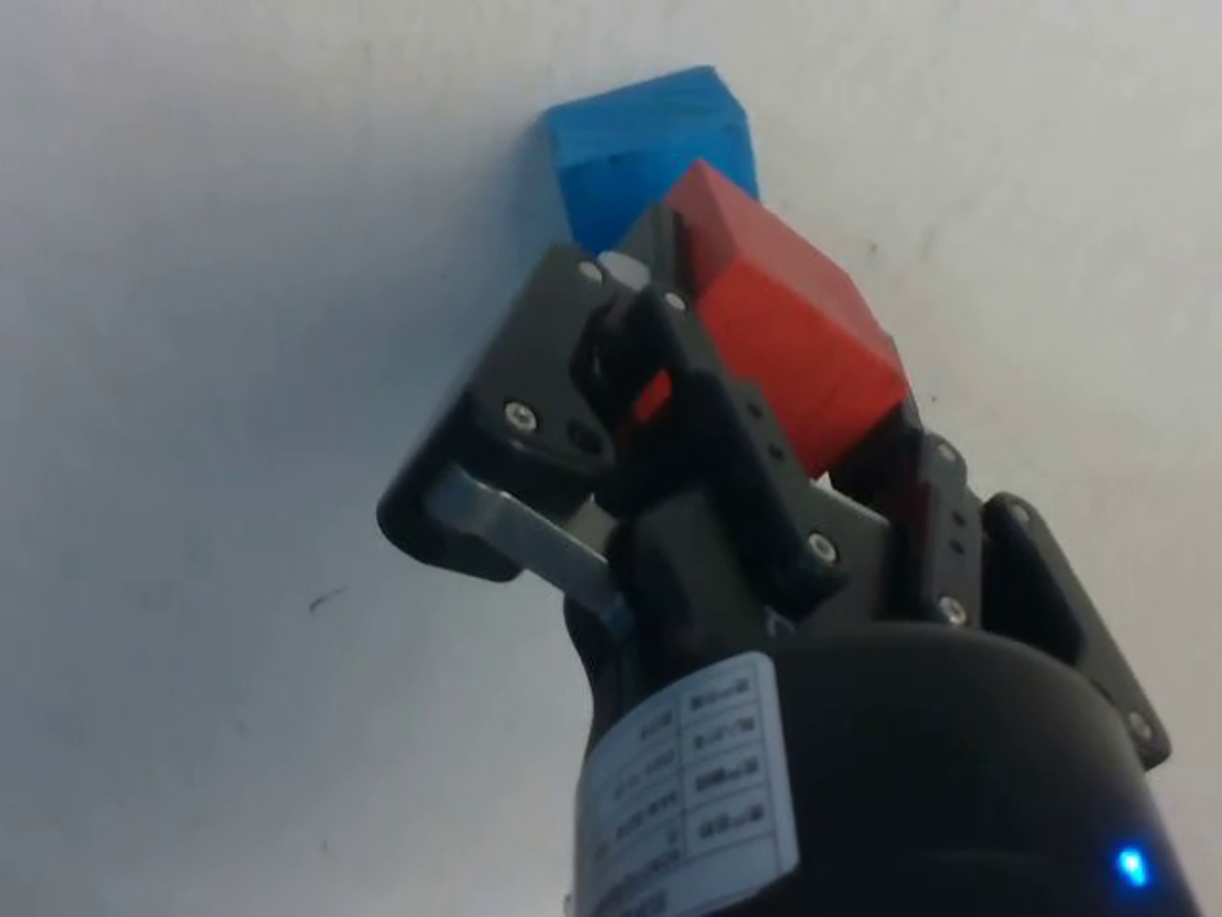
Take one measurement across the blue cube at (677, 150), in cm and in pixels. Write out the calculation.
Real size: about 5.0 cm
Edges: (559, 184), (750, 130)
Size in pixels = sqrt((750 - 559)^2 + (184 - 130)^2) = 198 px
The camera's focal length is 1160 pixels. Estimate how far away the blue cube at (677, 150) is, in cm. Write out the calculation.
Depth = focal length * real size / size in pixels = 1160 * 5.0 / 198 = 29.3 cm
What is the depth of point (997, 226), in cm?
37.5
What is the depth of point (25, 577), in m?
0.401
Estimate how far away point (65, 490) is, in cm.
38.4
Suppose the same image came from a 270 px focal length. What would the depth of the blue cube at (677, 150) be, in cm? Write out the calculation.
Depth = focal length * real size / size in pixels = 270 * 5.0 / 198 = 6.8 cm
